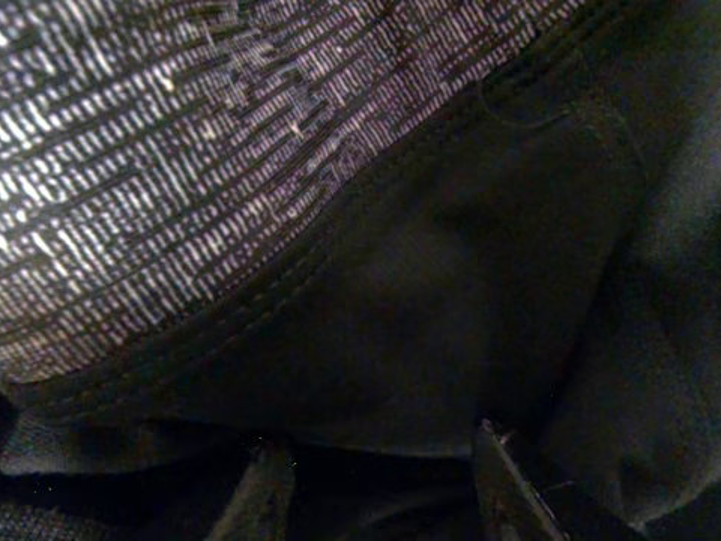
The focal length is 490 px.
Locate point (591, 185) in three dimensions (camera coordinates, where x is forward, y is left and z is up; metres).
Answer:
(0.091, -0.044, 0.016)

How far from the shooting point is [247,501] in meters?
0.068

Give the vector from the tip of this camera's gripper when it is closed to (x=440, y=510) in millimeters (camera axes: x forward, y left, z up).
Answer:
(2, -12, -15)

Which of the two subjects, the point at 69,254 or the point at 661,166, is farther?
the point at 661,166

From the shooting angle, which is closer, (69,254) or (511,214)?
(69,254)

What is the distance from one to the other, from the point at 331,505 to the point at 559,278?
0.062 meters

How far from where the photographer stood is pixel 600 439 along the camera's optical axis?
9.7cm

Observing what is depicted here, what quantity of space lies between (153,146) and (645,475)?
0.109m

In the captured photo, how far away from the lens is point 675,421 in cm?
9.6

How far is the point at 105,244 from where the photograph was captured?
6.4cm

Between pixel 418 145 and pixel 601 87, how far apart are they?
39 mm

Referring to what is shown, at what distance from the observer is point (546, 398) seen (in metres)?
0.098

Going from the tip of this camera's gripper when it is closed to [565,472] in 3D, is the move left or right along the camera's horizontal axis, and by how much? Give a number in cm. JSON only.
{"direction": "right", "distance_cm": 3.9}

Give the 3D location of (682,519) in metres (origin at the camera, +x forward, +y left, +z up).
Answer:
(0.106, -0.073, -0.057)

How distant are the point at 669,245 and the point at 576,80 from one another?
3.9 cm

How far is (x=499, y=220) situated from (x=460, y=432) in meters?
0.042

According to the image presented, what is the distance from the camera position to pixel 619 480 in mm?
98

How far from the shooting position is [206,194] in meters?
0.067

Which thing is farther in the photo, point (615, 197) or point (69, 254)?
point (615, 197)

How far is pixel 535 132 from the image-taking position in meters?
0.087

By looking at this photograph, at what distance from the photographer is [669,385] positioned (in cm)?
9.5

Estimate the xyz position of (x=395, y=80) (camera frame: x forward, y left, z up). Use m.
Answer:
(0.080, -0.006, 0.031)

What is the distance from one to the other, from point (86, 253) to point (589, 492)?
0.102 metres

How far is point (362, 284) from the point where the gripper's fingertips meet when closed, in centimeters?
3.4
